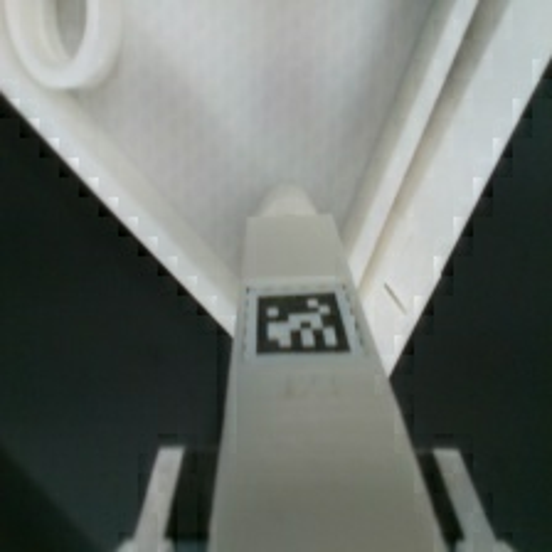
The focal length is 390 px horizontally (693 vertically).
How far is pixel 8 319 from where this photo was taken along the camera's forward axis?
186 millimetres

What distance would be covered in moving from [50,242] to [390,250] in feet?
0.502

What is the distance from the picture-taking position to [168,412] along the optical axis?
0.641 ft

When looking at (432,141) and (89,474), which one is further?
(89,474)

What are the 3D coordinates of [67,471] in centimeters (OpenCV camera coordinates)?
(-10.8, 5.7, 19.8)

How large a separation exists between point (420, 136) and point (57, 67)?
136 millimetres

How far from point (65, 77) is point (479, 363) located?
195mm

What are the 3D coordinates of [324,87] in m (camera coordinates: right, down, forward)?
(0.020, -0.046, 0.172)

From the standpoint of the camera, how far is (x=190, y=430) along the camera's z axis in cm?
19.7

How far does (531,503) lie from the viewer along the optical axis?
20.6 centimetres

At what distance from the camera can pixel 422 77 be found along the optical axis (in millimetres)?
154

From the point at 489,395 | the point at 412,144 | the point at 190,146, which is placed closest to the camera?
the point at 412,144

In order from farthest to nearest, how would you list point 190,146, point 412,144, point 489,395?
point 489,395 → point 190,146 → point 412,144

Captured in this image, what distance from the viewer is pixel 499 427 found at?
20.0 cm

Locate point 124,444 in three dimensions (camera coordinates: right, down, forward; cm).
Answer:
(-7.9, 4.9, 19.7)

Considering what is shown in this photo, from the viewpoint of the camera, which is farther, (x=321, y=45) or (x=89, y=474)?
(x=89, y=474)

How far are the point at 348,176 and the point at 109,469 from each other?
145mm

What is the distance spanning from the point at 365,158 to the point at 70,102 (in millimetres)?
128

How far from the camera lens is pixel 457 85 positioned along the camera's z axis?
0.154 meters

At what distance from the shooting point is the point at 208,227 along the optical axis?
0.592 feet

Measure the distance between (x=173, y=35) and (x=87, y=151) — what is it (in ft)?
0.150

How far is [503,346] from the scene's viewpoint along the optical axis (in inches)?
7.62
